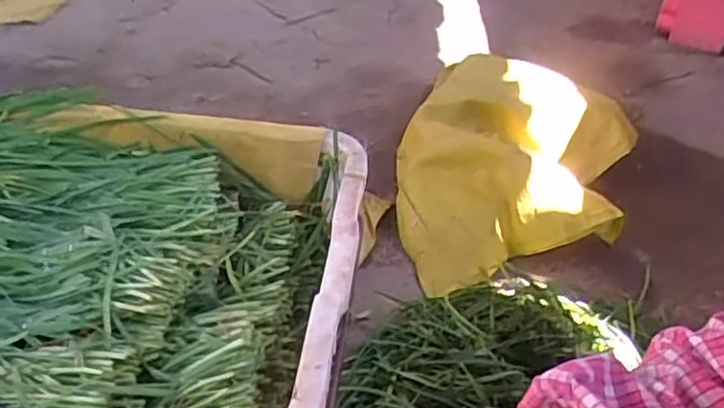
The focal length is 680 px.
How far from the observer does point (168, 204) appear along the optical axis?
0.766m

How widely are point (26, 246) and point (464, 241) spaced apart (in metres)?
0.710

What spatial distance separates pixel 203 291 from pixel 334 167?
22.3cm

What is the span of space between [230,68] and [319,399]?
1.199m

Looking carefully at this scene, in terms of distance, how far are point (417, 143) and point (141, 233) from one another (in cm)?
65.3

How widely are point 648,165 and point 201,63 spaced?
102.1 centimetres

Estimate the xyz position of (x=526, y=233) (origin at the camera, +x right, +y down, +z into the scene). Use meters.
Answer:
(0.288, 0.051, 1.200)

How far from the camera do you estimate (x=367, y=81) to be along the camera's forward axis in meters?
1.624

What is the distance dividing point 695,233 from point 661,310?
8.94 inches

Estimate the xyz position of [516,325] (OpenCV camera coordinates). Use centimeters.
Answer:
(21.5, 16.8, 95.0)

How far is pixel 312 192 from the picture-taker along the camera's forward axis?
33.92 inches

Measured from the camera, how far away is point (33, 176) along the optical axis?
79.3 centimetres

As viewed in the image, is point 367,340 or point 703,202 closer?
point 367,340

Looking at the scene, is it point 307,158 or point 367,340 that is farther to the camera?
point 367,340

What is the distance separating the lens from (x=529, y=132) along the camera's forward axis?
51.87 inches

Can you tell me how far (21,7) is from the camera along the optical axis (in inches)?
67.92

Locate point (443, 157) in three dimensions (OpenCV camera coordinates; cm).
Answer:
(14.7, -8.4, 122.9)

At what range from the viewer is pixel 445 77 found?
4.913ft

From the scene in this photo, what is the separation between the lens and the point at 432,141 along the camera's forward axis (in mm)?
1239

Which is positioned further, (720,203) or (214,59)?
(214,59)

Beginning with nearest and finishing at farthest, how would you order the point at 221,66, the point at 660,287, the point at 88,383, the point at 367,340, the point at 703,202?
the point at 88,383 → the point at 367,340 → the point at 660,287 → the point at 703,202 → the point at 221,66

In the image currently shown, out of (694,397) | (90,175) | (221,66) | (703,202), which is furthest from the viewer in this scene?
(221,66)

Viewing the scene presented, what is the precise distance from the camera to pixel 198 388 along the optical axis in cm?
58.2
